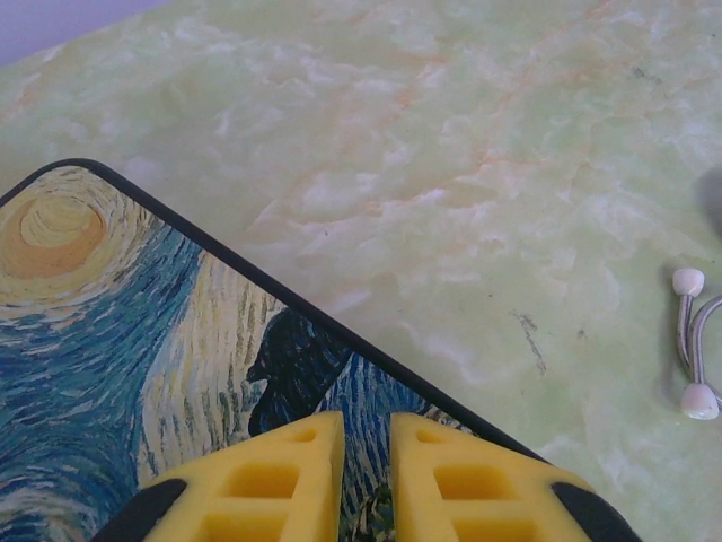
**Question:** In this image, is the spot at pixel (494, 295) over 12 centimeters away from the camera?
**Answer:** Yes

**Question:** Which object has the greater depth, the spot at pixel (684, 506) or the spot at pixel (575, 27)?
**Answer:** The spot at pixel (575, 27)

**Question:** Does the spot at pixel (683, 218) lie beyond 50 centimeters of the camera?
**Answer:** No

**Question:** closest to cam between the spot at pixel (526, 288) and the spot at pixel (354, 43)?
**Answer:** The spot at pixel (526, 288)

